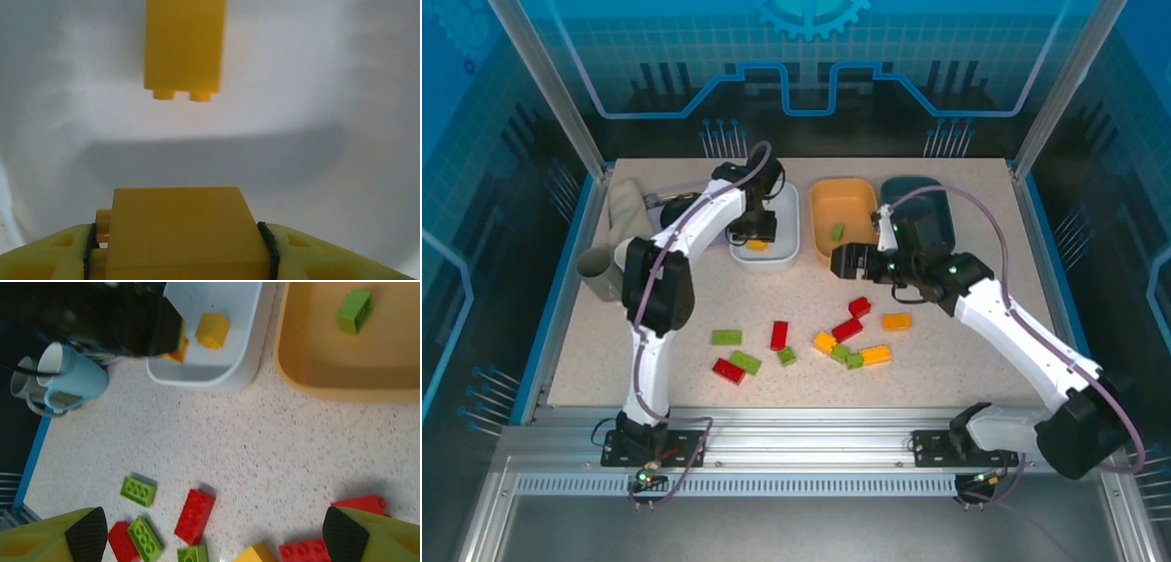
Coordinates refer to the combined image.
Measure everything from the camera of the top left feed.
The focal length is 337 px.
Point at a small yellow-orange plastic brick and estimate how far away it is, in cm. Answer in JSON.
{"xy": [180, 230], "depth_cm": 8.5}
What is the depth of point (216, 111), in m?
0.17
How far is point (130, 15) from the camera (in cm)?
16.3
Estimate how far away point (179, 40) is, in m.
0.14
